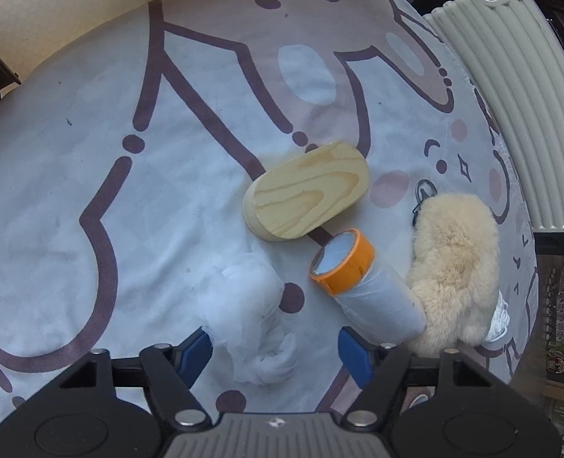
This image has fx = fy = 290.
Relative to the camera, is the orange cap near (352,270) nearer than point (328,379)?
Yes
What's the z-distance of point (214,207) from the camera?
18.2 cm
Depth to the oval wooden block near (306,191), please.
18.6 cm
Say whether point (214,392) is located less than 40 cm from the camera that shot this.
Yes
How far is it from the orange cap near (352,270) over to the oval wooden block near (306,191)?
5.6 cm
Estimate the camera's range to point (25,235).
13.3 cm
